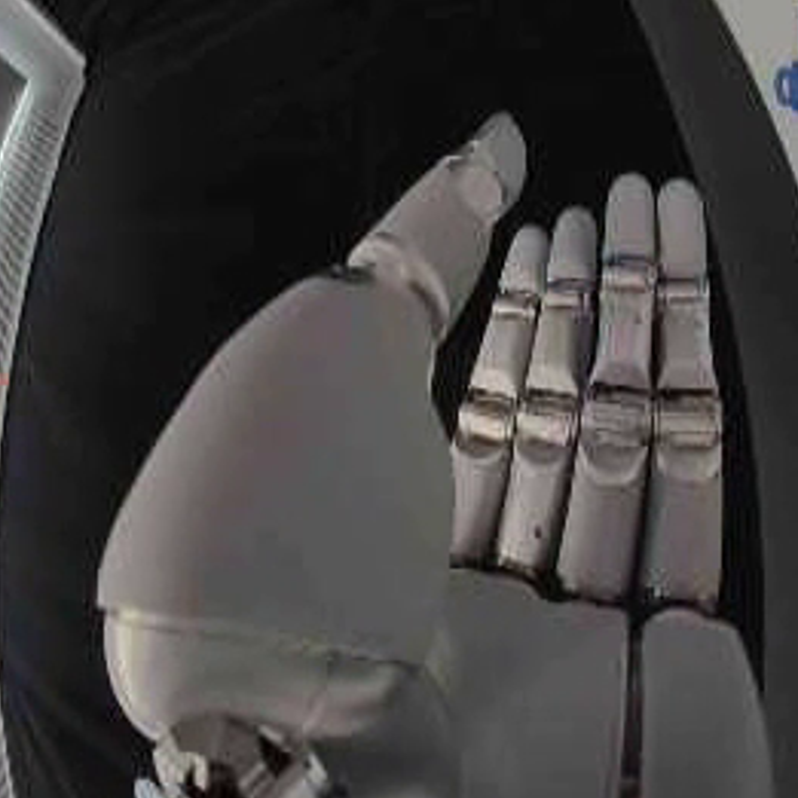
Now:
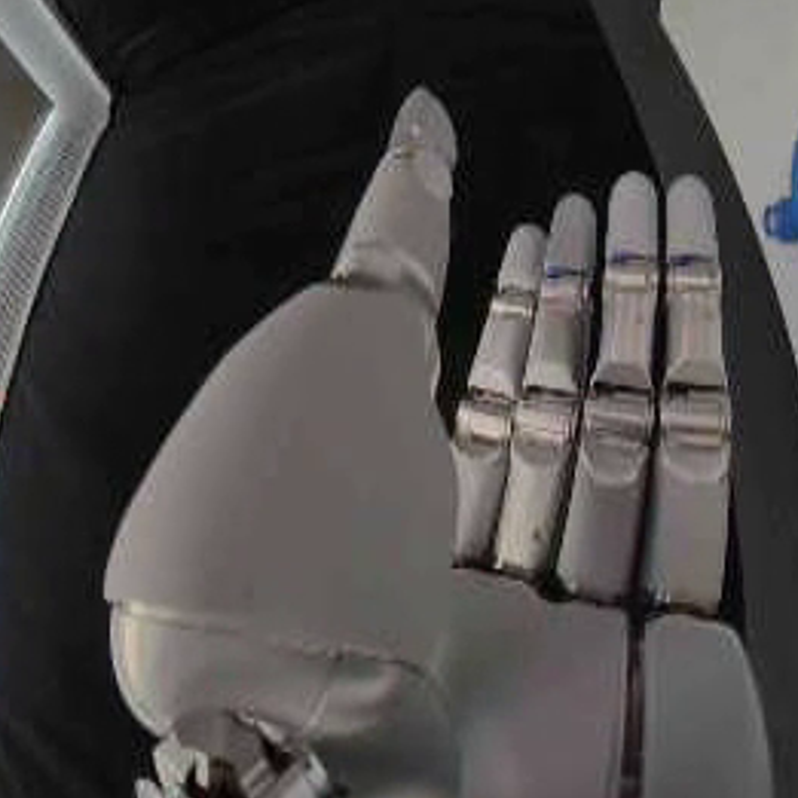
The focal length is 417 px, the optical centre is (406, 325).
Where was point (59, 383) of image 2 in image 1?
[61, 357]
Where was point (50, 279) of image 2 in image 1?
[43, 256]
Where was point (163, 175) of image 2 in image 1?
[144, 130]
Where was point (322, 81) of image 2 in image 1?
[298, 7]
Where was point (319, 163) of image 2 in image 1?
[300, 91]
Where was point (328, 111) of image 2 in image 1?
[306, 37]
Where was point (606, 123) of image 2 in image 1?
[599, 19]
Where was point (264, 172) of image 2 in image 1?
[244, 109]
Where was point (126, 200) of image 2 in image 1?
[110, 161]
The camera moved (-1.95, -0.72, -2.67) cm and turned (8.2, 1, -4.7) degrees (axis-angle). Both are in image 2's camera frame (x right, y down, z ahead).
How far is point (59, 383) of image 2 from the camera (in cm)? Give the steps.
Same point in image 1: (61, 357)
Lens distortion: too large to triangulate
Depth by eye ≈ 97.2 cm
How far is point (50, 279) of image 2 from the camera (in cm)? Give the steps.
Same point in image 1: (43, 256)
Lens distortion: too large to triangulate
Depth by eye ≈ 117.7 cm
